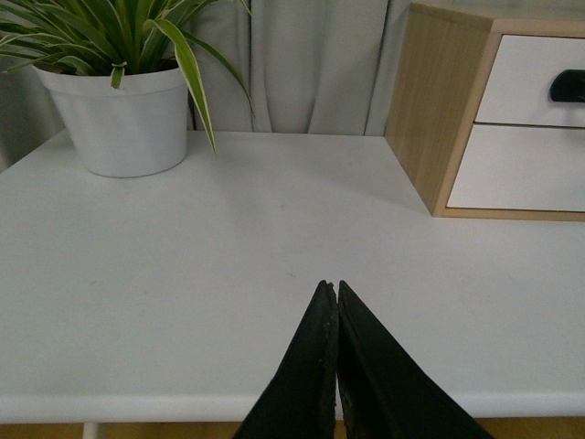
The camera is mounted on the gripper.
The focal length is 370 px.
What's the distance to the potted plant seen at [124, 115] from the camera position? A rough figure will do. Spell it out.
forty-three centimetres
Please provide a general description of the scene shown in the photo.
The photo shows a mostly empty white tabletop with a leafy plant in a white container at the back left and a wooden unit with white drawer fronts at the back right. A grey curtain hangs behind the table. The dark, pointed tips of a gripper extend into view from the bottom edge.
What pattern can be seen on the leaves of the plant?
The leaves have lengthwise stripes, with green centres and paler edges.
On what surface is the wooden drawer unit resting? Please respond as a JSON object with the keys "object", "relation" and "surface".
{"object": "wooden drawer unit", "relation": "on", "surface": "white table"}
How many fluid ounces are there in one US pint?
16 US fluid ounces
Compare the depth of point [15, 418] and the desk seen at [228, 237]. Which is farther?
the desk seen at [228, 237]
What's the distance from my viewpoint to point [567, 80]? A rough figure will do. Spell it out.
thirty-three centimetres
